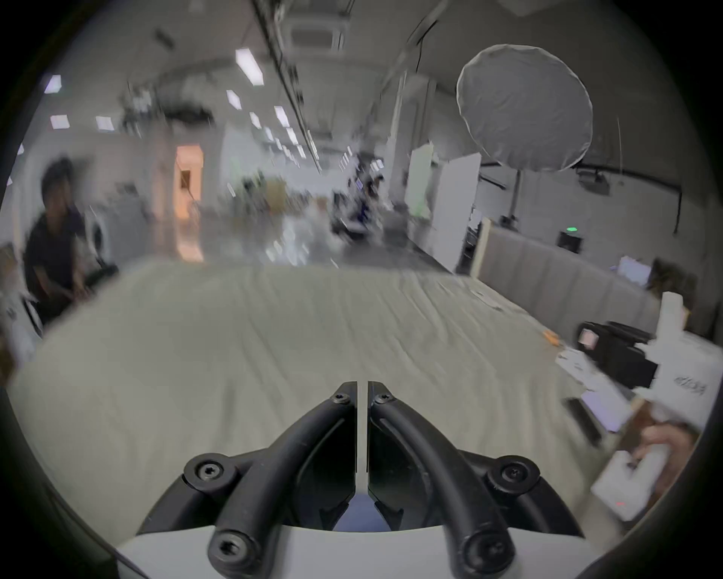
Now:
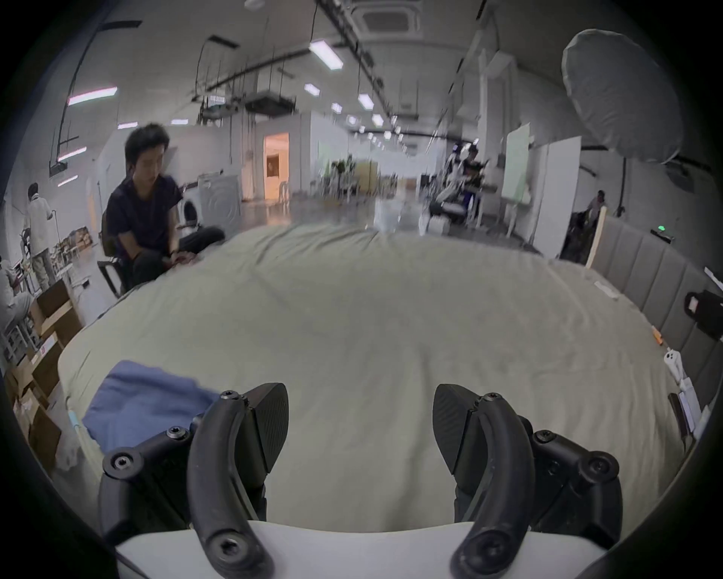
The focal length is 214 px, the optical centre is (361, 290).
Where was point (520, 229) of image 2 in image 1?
[420, 243]
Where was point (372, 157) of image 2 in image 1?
[282, 174]
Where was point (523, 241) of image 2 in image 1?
[423, 253]
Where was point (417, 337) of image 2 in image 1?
[231, 365]
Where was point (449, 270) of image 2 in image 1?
[296, 297]
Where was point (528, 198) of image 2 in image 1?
[428, 213]
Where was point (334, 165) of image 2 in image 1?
[244, 183]
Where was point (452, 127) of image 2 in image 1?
[364, 145]
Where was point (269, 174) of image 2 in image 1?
[182, 189]
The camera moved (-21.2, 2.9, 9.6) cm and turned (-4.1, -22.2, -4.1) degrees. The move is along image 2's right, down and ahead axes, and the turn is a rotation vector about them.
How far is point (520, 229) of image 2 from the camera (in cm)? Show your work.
In image 1: (420, 243)
Lens distortion: too large to triangulate
Depth: about 337.4 cm
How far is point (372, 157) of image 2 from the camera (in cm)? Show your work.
In image 1: (282, 174)
Lens distortion: too large to triangulate
Depth: about 626.0 cm
